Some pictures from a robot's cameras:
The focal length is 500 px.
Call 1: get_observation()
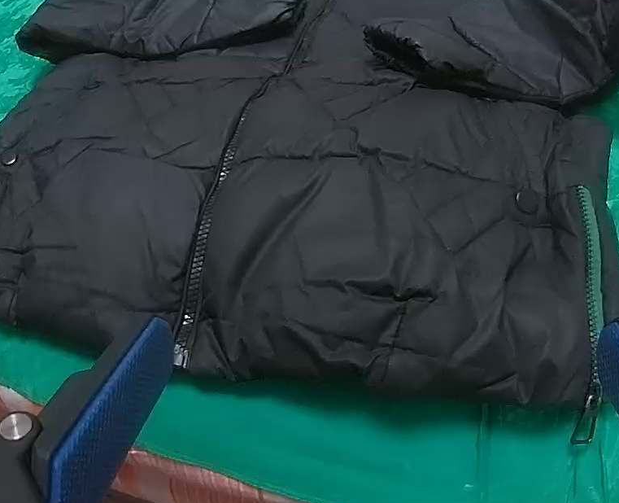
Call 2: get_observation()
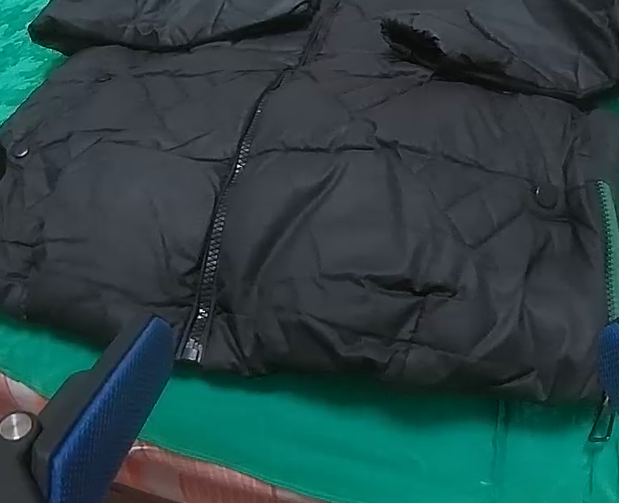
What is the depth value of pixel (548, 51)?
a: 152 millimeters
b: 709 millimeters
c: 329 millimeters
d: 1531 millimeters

c: 329 millimeters

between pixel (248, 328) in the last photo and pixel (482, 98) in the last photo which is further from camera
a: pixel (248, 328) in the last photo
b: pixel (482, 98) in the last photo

b: pixel (482, 98) in the last photo

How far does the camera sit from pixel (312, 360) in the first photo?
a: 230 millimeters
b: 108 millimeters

a: 230 millimeters

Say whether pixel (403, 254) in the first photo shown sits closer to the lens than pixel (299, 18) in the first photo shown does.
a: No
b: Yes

b: Yes

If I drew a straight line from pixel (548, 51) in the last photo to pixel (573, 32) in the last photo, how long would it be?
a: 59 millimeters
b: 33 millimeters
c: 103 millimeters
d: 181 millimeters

b: 33 millimeters

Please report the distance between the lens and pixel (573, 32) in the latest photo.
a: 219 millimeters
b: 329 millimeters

b: 329 millimeters

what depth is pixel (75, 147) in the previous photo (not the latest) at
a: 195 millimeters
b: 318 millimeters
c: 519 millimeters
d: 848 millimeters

b: 318 millimeters

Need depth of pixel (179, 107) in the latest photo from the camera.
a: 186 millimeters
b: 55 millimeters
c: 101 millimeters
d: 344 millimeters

d: 344 millimeters

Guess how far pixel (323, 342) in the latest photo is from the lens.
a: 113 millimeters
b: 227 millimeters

b: 227 millimeters

